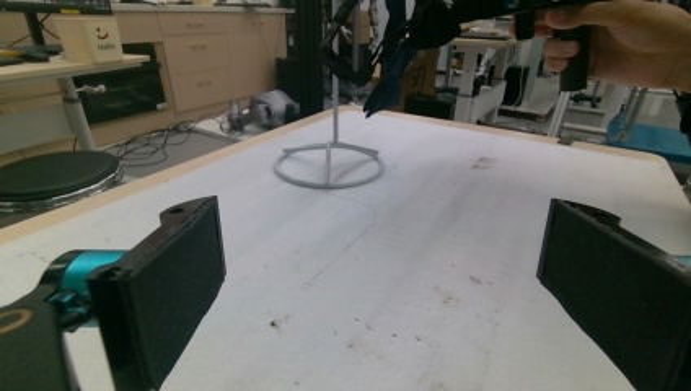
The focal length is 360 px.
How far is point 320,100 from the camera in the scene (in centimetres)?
227.3

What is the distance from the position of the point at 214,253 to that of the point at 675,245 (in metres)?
0.391

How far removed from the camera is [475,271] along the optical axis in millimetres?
270

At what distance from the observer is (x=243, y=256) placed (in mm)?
284

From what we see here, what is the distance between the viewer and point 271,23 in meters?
3.118

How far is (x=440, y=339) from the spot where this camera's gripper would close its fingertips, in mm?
137

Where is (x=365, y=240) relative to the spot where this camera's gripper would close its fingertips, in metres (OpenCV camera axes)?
(0.008, 0.031, 0.192)

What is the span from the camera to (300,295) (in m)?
0.246

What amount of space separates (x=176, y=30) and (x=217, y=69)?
0.411m

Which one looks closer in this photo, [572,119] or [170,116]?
[170,116]

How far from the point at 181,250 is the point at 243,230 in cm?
25.5

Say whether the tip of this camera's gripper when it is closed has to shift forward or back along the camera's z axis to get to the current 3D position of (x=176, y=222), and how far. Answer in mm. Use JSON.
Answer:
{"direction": "back", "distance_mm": 41}

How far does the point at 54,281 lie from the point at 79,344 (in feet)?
0.640

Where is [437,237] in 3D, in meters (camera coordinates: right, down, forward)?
(0.081, 0.037, 0.311)

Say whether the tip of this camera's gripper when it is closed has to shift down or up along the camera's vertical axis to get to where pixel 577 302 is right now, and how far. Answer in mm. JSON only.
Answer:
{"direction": "down", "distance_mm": 17}

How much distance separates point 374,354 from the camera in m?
0.204

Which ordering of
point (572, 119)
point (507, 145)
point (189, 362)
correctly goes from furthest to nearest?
point (572, 119)
point (507, 145)
point (189, 362)

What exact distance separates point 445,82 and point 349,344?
3907mm

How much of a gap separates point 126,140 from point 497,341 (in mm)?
2758

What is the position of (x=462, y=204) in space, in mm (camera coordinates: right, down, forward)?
(120, 9, 364)

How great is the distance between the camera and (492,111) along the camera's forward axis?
2738mm

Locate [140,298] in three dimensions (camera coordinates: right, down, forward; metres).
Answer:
(-0.033, 0.017, 0.057)

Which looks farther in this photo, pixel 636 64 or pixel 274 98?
pixel 274 98

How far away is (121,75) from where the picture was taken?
2.291 metres

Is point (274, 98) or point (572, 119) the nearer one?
point (274, 98)

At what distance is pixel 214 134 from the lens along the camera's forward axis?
8.196 ft

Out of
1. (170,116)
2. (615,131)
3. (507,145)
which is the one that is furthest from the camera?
(170,116)
